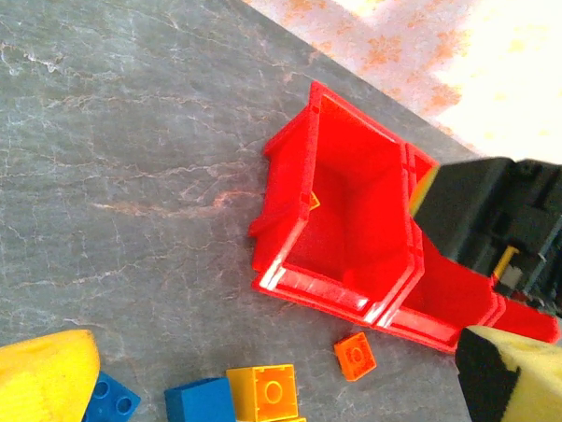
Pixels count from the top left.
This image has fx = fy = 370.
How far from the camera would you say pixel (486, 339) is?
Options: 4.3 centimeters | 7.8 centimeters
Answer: 7.8 centimeters
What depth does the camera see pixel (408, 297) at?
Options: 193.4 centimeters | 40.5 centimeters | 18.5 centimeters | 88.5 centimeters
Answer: 40.5 centimeters
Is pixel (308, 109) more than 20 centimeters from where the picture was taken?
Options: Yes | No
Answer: Yes
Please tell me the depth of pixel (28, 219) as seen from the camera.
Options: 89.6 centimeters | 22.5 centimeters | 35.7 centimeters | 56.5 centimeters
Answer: 22.5 centimeters
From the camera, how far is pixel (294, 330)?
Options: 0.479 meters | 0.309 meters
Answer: 0.309 meters
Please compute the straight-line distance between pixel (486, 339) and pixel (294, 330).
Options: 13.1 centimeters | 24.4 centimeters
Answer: 24.4 centimeters
